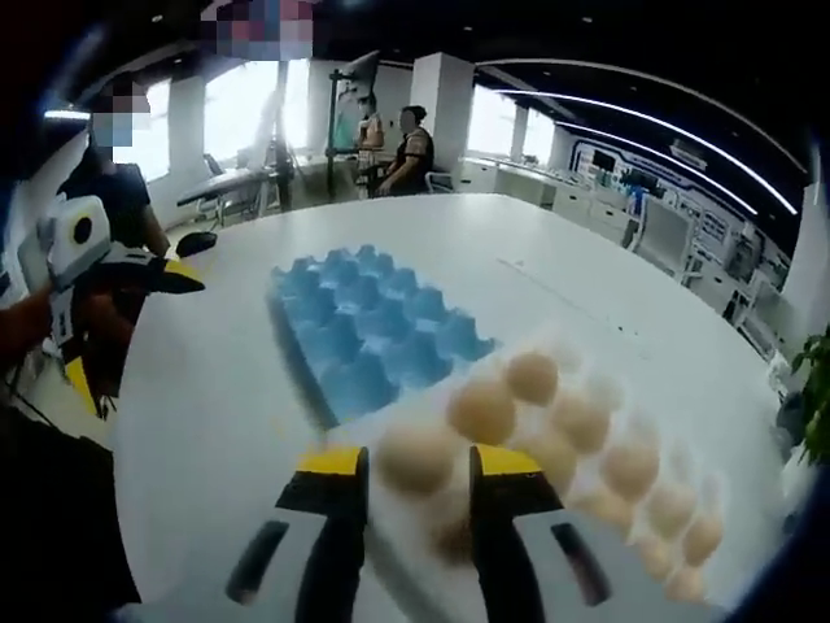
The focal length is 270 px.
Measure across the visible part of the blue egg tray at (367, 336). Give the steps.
Actual size ≈ 15.8 cm
Edge pixels: (288, 356), (436, 289)
Size in pixels = √((436 - 288)² + (356 - 289)²) = 162 px
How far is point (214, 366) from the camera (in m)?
0.20
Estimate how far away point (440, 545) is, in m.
0.10
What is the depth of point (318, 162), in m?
1.69
